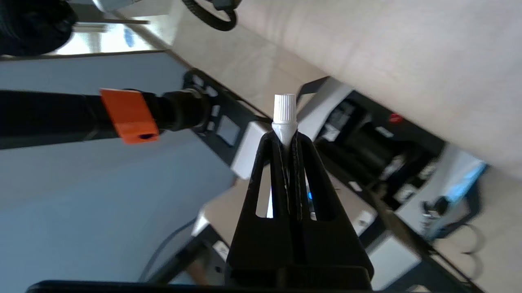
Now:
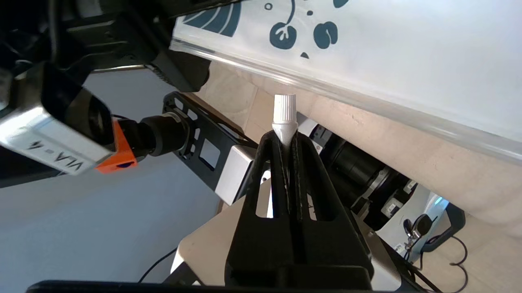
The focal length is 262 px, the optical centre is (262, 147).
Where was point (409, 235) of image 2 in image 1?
[428, 215]
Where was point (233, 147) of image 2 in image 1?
[252, 123]
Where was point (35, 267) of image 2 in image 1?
[57, 237]
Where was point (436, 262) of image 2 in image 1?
[448, 249]
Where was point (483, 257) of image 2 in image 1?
[497, 247]
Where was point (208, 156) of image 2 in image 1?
[225, 134]
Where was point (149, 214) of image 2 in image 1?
[163, 193]
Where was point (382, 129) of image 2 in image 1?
[419, 86]
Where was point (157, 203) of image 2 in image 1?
[171, 183]
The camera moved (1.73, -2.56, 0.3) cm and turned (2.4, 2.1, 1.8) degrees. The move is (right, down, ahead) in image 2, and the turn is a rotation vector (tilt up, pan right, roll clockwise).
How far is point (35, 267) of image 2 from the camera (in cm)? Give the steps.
Match in image 1: (57, 237)
Lens distortion: small
Without the rotation = (57, 237) rotated by (-2.4, -2.1, -1.8) degrees = (41, 259)
Parallax in y = 259 - 267 = -8 px, too small to triangulate
Depth ≈ 88.6 cm
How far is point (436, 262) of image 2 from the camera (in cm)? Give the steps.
Match in image 1: (448, 249)
Lens distortion: small
Without the rotation = (448, 249) rotated by (-2.4, -2.1, -1.8) degrees = (440, 253)
Parallax in y = 253 - 262 = -9 px, too small to triangulate
Depth ≈ 93.0 cm
